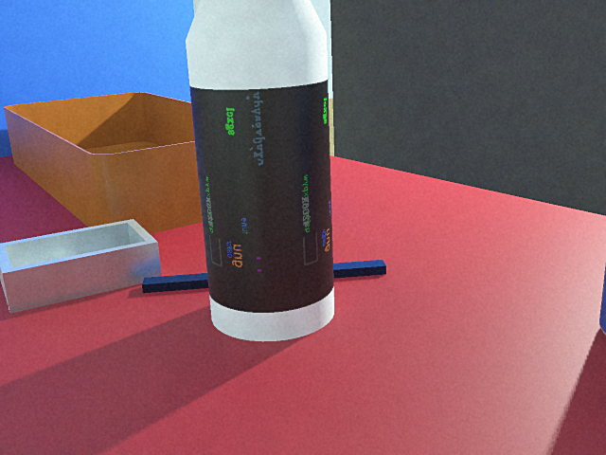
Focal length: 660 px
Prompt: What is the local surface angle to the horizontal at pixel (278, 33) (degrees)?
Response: 65

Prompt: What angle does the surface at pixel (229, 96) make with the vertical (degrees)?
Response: 0

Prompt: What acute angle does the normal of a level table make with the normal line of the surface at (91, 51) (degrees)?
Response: 90

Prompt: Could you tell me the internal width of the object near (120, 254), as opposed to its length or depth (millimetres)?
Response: 43

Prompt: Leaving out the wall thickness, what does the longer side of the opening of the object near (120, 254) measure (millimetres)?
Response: 73

